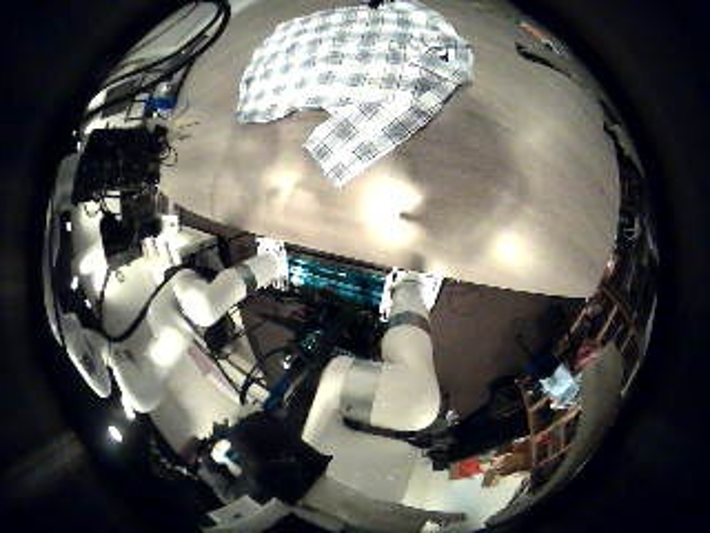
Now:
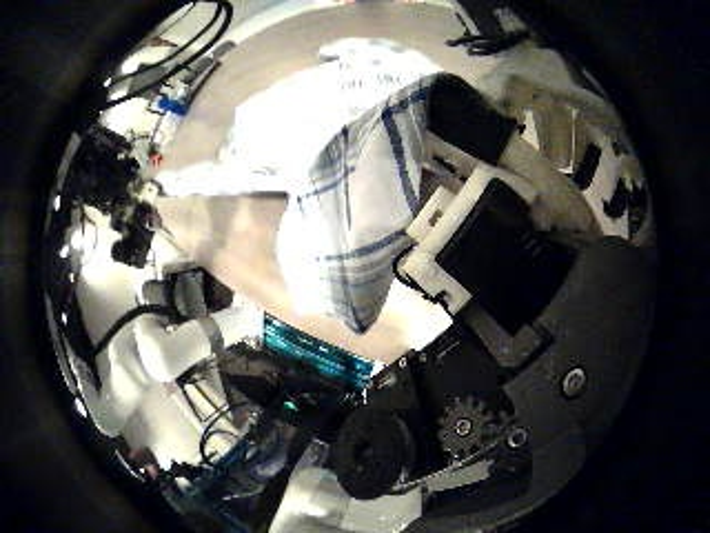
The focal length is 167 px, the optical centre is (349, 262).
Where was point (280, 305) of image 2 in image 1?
[303, 233]
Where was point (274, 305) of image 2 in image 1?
[298, 235]
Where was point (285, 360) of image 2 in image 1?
[309, 294]
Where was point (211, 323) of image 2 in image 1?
[244, 267]
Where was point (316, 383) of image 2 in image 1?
[338, 307]
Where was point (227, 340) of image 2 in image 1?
[259, 281]
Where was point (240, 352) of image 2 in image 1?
[270, 293]
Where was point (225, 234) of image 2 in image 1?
[247, 189]
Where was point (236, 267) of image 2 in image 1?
[261, 214]
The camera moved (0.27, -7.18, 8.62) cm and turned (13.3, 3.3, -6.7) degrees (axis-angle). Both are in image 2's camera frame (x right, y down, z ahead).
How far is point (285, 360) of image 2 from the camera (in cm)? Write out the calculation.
Match in image 1: (309, 294)
Lens distortion: too large to triangulate
Estimated depth ≈ 42.5 cm
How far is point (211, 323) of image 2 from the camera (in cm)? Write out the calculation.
Match in image 1: (244, 267)
Lens distortion: too large to triangulate
Estimated depth ≈ 31.7 cm
